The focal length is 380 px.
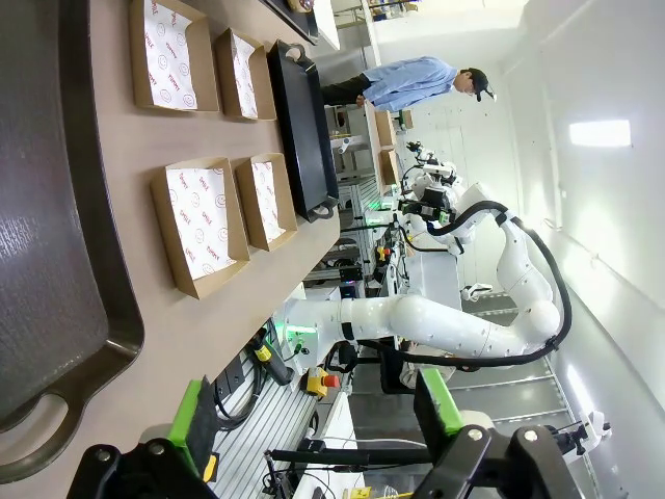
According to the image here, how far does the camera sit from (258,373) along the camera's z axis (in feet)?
2.722

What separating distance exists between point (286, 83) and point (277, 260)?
403 mm

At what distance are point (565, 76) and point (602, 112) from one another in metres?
0.729

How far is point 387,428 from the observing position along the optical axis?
4.108 metres

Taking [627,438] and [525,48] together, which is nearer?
[627,438]

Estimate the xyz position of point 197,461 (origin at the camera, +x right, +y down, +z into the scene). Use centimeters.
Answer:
(-3.9, 6.3, 10.0)

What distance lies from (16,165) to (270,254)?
466mm

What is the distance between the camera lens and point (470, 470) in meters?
0.075

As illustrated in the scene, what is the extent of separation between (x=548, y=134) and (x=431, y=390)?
436.3cm

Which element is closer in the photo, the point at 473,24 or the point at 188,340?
the point at 188,340

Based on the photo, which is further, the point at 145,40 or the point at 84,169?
the point at 145,40

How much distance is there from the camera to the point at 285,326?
97.0 cm

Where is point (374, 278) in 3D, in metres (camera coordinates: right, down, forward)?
(0.391, 0.173, 3.024)

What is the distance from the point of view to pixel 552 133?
3.349 meters

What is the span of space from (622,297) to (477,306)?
1.943 m

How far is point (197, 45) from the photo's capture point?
0.428m

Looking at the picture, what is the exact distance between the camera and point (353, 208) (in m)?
2.669

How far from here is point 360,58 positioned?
3714mm

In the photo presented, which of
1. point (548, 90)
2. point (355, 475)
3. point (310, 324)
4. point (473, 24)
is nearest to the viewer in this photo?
point (310, 324)

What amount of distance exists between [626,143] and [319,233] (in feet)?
8.380

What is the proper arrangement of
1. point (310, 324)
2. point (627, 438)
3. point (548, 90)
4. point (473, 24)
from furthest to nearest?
point (473, 24)
point (548, 90)
point (627, 438)
point (310, 324)

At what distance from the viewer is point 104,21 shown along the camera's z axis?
0.287 m

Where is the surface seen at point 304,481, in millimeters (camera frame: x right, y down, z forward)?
(-56, 593, 871)
